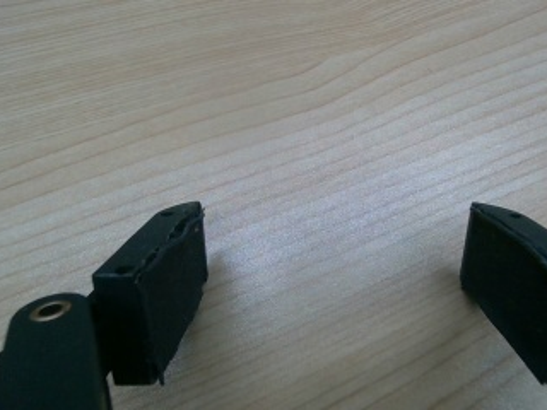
Say the depth of the spot at pixel (288,140). Give it in inches.
5.0 inches, roughly.
Say the depth of the spot at pixel (60,48). Give it in inches.
6.1 inches, roughly.
Say the depth of the spot at pixel (527,352). Give it in inches.
2.6 inches, roughly.
Say the depth of the spot at pixel (122,219). Give it in inches.
4.5 inches, roughly.
Say the depth of the spot at pixel (394,77). Give it in inches.
5.5 inches, roughly.
Say the depth of the spot at pixel (45,279). Give it in inches.
4.2 inches, roughly.
Guess how far the spot at pixel (515,199) is from the lens. Give it in inches.
4.4 inches, roughly.
